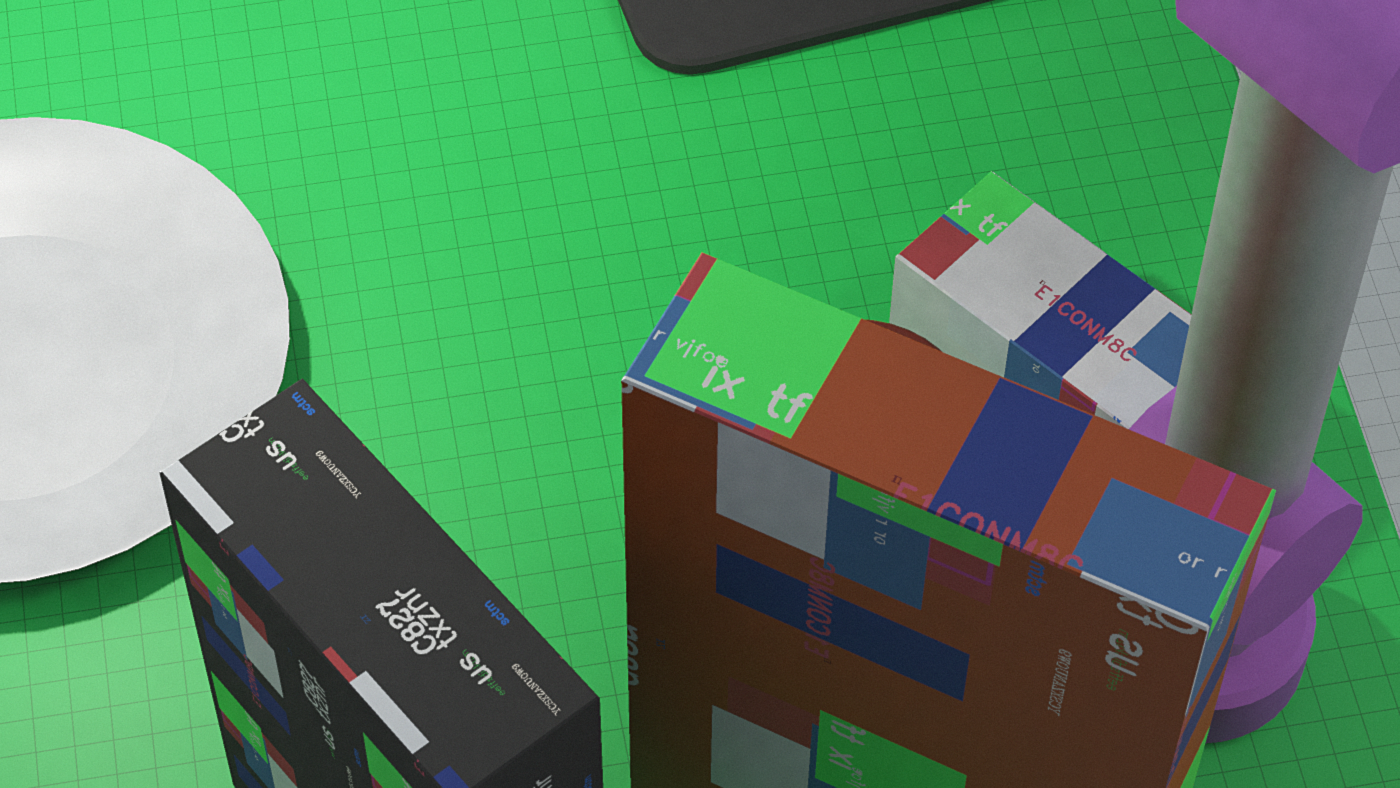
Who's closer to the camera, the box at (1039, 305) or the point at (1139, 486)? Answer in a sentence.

The point at (1139, 486) is closer.

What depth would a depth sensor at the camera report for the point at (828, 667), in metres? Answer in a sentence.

I'd say 1.13 m.

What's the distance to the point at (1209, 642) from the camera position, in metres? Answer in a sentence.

It's about 1.02 m away.

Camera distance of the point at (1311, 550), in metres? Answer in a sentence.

The camera is 1.23 m from the point at (1311, 550).

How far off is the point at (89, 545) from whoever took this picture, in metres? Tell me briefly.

Maybe 1.34 m.

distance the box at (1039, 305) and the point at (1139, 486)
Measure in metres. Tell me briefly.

Somewhere around 0.33 m.

